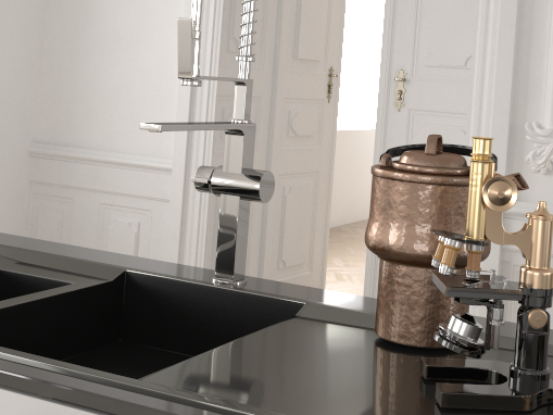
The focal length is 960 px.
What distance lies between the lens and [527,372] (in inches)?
43.7

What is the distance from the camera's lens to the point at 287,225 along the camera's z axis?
5.14 m

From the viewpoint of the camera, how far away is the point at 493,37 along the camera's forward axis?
3730 millimetres

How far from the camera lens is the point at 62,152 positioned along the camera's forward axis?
4794 mm

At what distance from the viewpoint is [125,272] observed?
166 centimetres

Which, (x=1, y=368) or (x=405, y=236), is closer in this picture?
(x=1, y=368)

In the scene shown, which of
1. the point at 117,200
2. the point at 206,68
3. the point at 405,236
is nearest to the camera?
the point at 405,236

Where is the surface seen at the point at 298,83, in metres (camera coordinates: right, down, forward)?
(0.11, -0.66, 5.06)

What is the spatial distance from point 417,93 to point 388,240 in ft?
10.9

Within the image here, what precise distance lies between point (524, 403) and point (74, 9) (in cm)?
407

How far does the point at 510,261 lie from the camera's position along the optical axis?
12.4ft

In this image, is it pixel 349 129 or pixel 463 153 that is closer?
pixel 463 153

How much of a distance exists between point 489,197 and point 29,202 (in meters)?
4.14

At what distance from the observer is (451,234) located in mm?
1136

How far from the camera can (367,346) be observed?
51.8 inches

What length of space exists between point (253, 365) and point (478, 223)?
0.33 meters

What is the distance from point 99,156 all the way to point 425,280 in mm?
3574

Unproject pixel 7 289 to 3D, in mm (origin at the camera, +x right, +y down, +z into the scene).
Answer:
(-446, 132, 1665)

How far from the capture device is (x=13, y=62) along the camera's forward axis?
4.72m

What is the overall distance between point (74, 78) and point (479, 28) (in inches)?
81.8

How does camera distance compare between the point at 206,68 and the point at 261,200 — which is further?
the point at 206,68

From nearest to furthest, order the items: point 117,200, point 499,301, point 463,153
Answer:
point 499,301 → point 463,153 → point 117,200

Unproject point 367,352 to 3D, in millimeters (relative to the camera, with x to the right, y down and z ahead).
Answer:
(120, 187, 1283)
